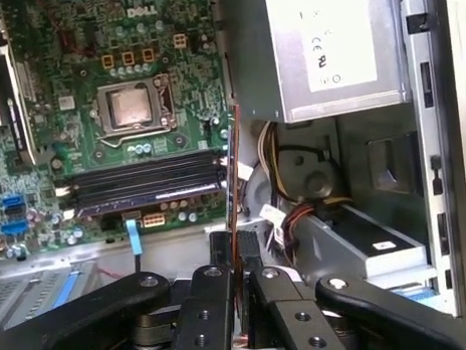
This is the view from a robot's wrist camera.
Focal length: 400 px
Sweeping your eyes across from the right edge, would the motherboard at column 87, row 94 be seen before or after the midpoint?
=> After.
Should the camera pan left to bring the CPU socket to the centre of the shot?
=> Yes.
